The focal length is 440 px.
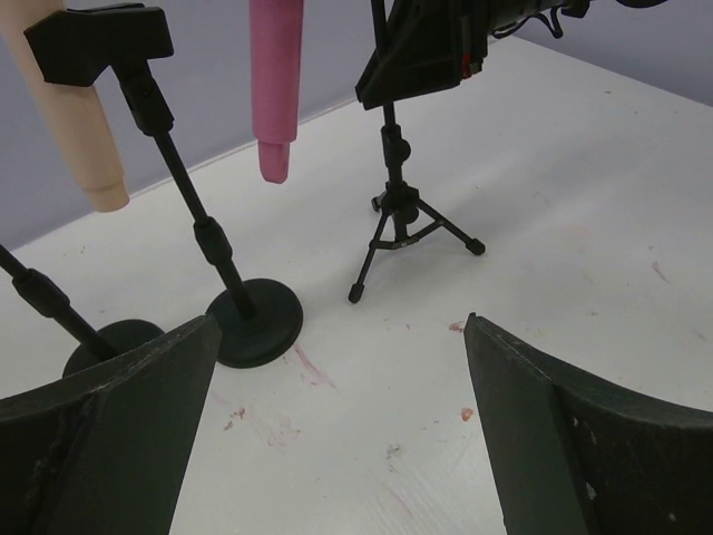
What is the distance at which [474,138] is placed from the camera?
662 millimetres

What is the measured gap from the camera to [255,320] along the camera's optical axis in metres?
0.462

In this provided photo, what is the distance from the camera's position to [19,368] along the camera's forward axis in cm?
47.4

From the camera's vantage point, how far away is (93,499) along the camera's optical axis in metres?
0.081

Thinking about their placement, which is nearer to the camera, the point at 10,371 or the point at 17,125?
the point at 10,371

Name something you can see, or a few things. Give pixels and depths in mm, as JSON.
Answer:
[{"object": "pink microphone", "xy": [274, 78], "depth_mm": 282}]

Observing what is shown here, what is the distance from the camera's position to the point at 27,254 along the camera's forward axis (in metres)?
0.601

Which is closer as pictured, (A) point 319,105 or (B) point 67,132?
(B) point 67,132

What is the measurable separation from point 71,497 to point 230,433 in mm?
350

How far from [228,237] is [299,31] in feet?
1.141

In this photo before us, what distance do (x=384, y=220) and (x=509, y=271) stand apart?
6.01 inches

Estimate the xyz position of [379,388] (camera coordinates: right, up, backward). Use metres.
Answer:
(0.019, -0.109, -0.413)

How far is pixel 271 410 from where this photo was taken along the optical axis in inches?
16.16

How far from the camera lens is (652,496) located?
58mm

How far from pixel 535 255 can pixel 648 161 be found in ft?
0.810

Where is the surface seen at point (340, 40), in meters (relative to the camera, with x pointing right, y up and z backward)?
(-0.032, 0.386, -0.721)

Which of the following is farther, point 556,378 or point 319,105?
point 319,105

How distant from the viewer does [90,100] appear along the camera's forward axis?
0.249 metres
